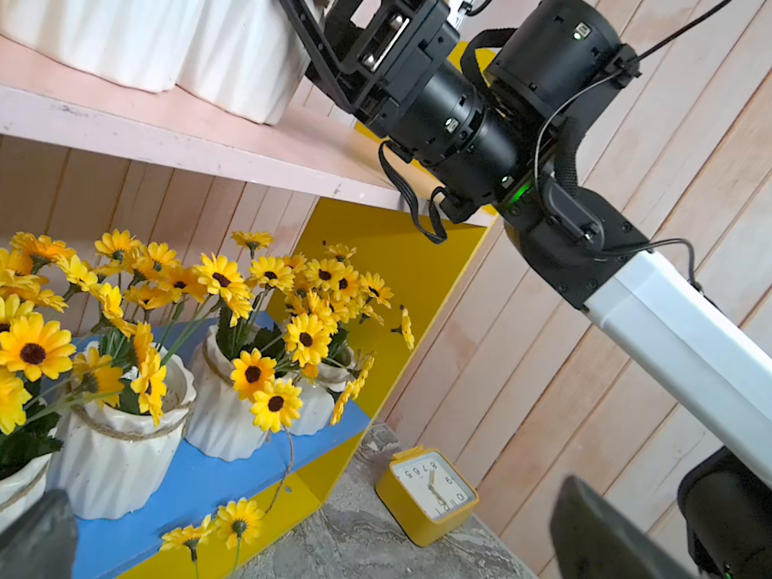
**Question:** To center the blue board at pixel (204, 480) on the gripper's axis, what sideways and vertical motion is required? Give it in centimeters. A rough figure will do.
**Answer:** Left: 9 centimeters, then down: 25 centimeters.

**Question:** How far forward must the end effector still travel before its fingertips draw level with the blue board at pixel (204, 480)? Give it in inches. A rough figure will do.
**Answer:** Roughly 8 inches.

